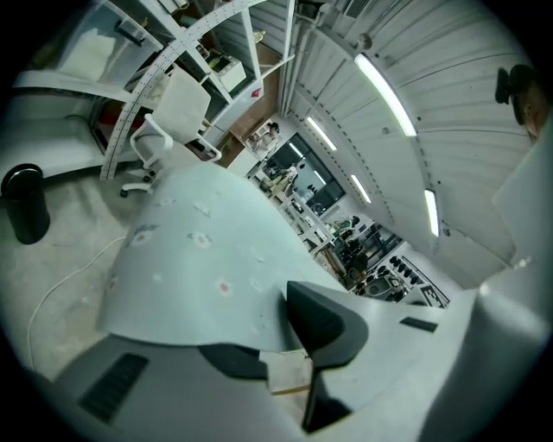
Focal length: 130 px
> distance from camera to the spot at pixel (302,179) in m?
around 4.83 meters
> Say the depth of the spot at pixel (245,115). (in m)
around 2.82 meters
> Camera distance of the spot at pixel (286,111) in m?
around 3.60 meters
